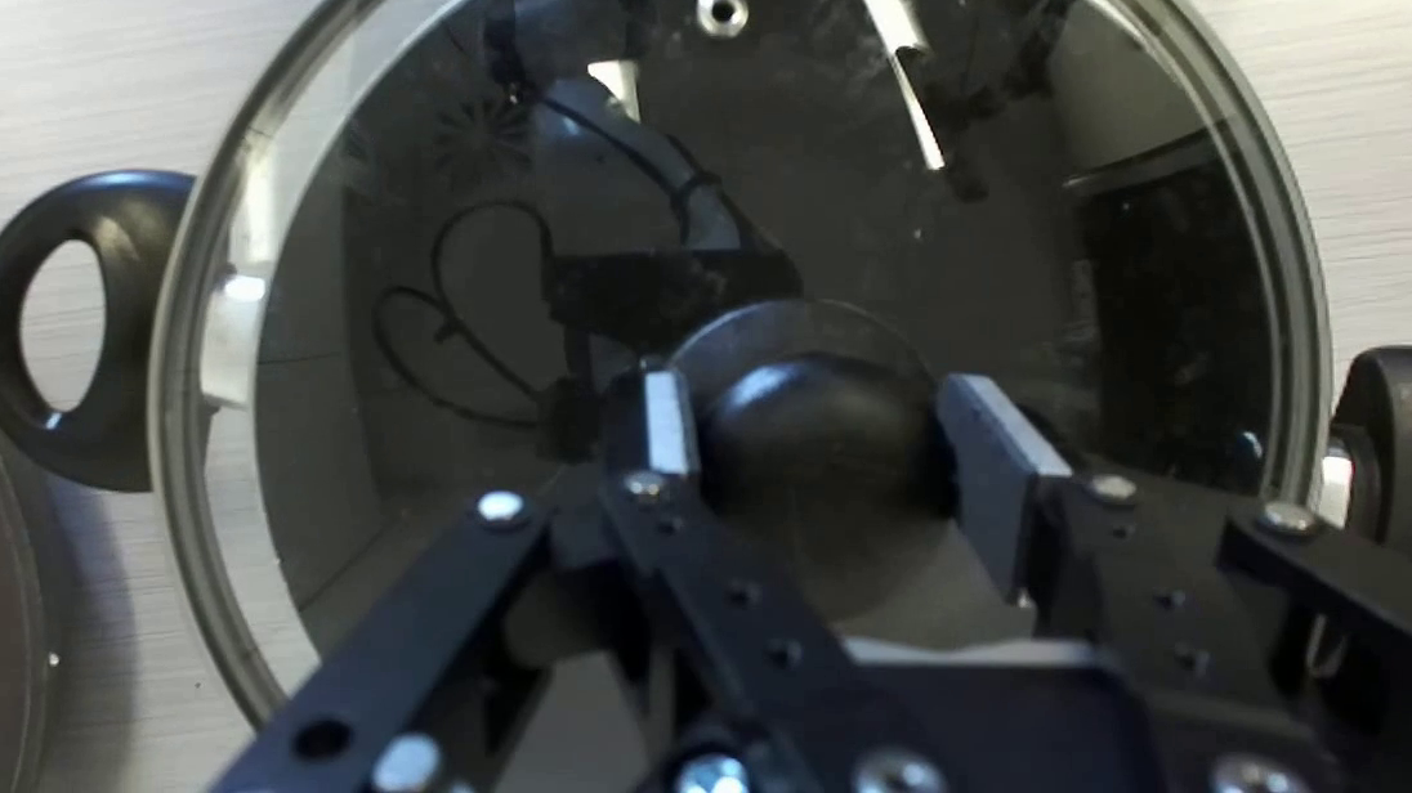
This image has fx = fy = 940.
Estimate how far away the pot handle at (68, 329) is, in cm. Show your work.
Actual span: about 7.5 cm
Edges: (48, 471), (90, 176)
Span in pixels = sqrt((90 - 48)^2 + (471 - 176)^2) = 298 px
Distance = focal length * actual span / span in pixels = 940 * 7.5 / 298 = 23.7 cm
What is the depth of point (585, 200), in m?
0.20
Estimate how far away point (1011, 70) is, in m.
0.20
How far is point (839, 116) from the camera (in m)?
0.20
